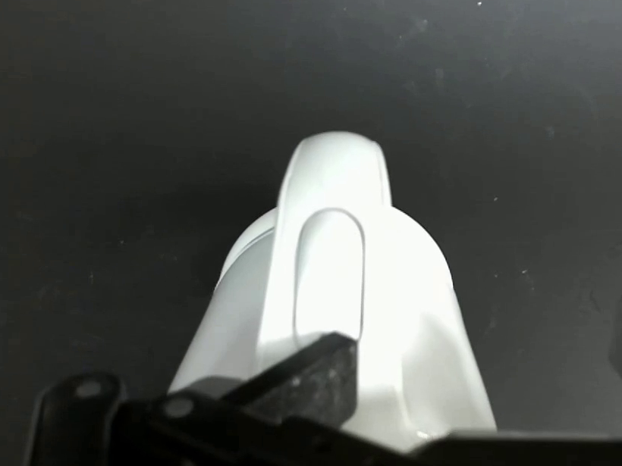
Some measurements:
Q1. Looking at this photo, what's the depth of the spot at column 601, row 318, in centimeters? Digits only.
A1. 32.6

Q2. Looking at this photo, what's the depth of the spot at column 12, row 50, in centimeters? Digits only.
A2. 29.0

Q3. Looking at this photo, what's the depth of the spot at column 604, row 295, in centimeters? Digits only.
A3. 32.0

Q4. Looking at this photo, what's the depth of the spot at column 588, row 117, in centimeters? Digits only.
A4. 28.3

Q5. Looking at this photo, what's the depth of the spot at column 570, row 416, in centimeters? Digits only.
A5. 35.4

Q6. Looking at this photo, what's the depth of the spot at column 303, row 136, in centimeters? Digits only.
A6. 29.7

